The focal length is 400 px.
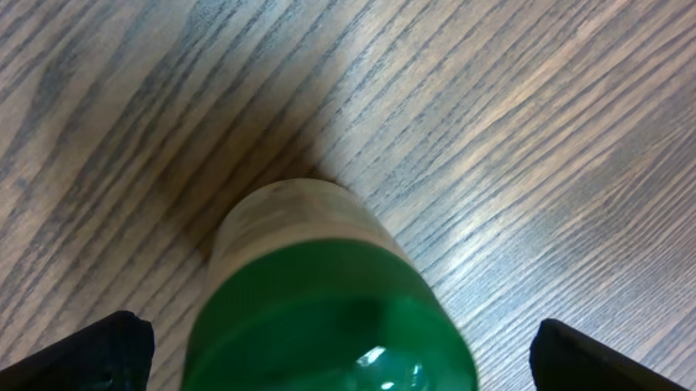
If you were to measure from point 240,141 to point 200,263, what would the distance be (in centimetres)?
5.1

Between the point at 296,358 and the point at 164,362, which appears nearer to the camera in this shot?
the point at 296,358

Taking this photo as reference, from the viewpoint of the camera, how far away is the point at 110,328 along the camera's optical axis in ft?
0.268

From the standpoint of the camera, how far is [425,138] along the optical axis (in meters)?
0.159

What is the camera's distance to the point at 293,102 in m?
0.145

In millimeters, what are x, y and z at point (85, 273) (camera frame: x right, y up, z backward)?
(-99, -29, -148)

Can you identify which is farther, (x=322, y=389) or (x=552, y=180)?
(x=552, y=180)

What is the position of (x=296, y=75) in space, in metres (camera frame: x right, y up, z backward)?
(-0.018, 0.043, -0.143)

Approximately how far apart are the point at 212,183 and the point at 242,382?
0.088 m

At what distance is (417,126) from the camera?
0.157m

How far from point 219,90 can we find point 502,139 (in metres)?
0.113

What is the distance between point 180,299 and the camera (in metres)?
0.159

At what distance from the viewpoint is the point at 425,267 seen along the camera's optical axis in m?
0.177

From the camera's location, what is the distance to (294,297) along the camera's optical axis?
7.9 centimetres

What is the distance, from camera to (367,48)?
145mm

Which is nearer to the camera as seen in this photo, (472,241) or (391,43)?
(391,43)

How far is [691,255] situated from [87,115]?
279 mm
